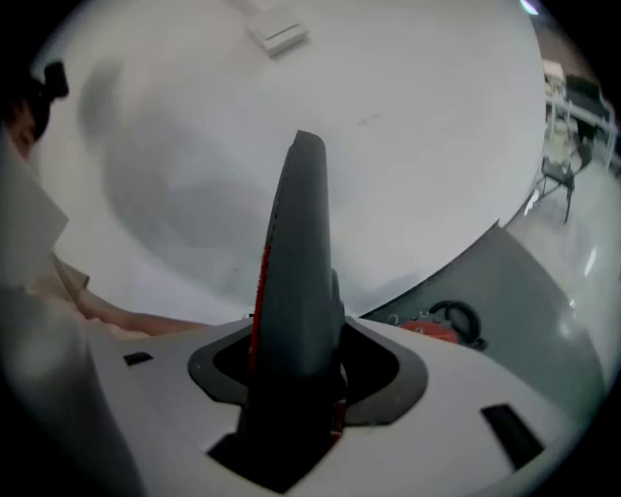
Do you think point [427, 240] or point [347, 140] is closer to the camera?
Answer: point [347, 140]
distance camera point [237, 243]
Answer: 41.6 cm
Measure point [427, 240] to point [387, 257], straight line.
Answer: 23.5 cm
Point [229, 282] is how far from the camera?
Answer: 51.2 cm
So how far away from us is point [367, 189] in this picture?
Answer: 38.1 cm
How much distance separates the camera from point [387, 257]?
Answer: 60.2 cm
